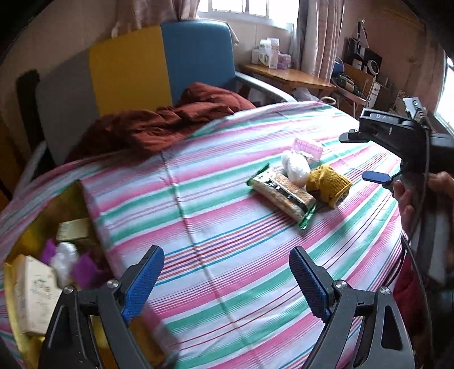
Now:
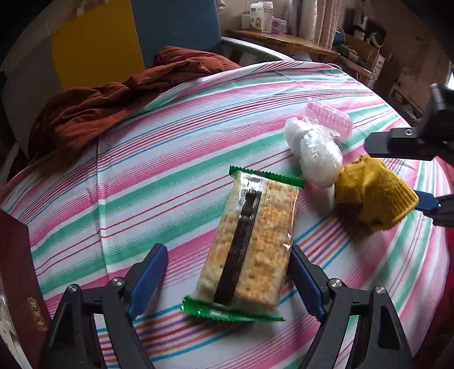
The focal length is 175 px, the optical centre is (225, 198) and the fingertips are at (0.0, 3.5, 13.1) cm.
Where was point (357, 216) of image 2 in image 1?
[320, 198]
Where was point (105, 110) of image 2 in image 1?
[166, 130]
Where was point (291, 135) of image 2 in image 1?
[283, 160]
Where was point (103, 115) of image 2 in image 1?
[165, 133]
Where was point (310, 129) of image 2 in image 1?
[293, 155]
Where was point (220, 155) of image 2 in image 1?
[245, 166]
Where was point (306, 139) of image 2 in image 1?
[290, 161]
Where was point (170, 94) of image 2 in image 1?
[210, 126]
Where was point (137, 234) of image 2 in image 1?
[202, 200]
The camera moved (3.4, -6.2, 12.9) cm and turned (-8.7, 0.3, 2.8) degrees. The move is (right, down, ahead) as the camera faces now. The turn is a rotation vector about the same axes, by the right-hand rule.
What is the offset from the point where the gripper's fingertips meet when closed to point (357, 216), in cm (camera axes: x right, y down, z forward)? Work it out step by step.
Match in image 1: (320, 198)
Lens distortion: too large to triangulate
Depth by eye ≈ 11.8 cm
Right of the camera ≈ 11.4 cm
Down from the camera ≈ 1.5 cm
Offset = (right, down, depth) − fingertips = (11.4, 1.5, 11.8) − (0.0, 3.5, 13.1) = (11.4, -2.0, -1.3) cm
If I closed now, would that point be between the fingertips? no
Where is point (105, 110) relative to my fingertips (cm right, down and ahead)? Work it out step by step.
Match in image 1: (166, 130)
Lens distortion: too large to triangulate
Depth by eye ≈ 17.5 cm
Right of the camera ≈ -16.6 cm
Down from the camera ≈ -12.2 cm
Offset = (right, down, depth) − fingertips = (-16.6, -12.2, 17.5) − (0.0, 3.5, 13.1) = (-16.6, -15.7, 4.4) cm
If I closed now, would that point be between the fingertips? no
